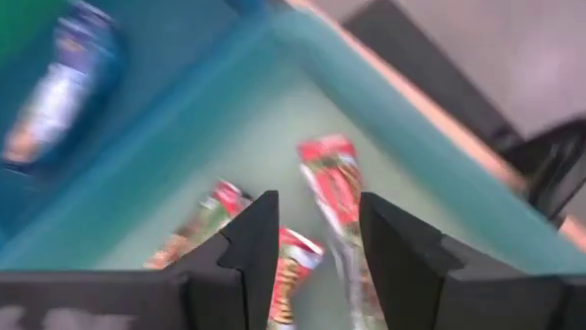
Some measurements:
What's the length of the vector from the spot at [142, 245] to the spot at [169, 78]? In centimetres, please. 12.0 cm
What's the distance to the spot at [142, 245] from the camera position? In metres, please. 0.209 m
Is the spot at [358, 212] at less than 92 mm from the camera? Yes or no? no
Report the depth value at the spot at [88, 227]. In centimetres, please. 18.2 cm
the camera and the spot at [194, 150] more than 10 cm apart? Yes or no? yes
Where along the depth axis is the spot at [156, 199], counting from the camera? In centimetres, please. 21.1 cm
